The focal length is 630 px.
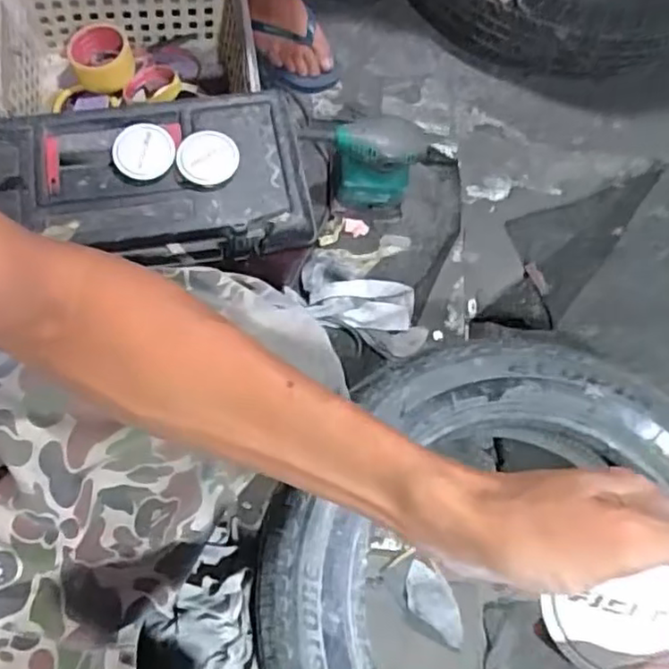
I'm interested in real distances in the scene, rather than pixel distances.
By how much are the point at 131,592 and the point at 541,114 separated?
0.917 metres

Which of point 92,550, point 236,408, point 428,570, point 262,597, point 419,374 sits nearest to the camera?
point 236,408

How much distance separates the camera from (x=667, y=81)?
1.096 m

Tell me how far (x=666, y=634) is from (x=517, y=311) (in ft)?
2.148

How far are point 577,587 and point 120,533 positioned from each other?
0.308m

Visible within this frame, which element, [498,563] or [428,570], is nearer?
[498,563]

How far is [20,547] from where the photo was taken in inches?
17.09

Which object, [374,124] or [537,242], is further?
[537,242]

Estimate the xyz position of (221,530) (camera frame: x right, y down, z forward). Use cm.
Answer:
(-13.7, 22.7, 75.0)

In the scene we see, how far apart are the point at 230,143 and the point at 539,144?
56.3 centimetres

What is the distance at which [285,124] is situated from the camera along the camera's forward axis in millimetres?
708

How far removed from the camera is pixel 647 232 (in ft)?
3.241

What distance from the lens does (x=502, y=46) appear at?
3.349ft

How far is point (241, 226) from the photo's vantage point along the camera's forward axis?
66.7 centimetres

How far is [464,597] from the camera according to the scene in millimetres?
798

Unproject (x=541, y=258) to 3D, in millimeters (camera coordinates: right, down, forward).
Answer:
(285, -113, 957)

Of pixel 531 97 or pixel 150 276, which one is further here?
pixel 531 97

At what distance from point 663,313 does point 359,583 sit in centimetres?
57.5

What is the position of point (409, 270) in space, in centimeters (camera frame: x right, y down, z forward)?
(9.8, -9.3, 91.4)

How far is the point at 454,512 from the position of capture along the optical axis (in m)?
0.295

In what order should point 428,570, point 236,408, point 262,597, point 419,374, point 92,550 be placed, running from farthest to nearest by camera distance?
point 428,570 > point 419,374 > point 262,597 > point 92,550 > point 236,408

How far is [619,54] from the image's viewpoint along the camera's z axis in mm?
1017

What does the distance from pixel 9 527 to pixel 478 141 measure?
863 mm
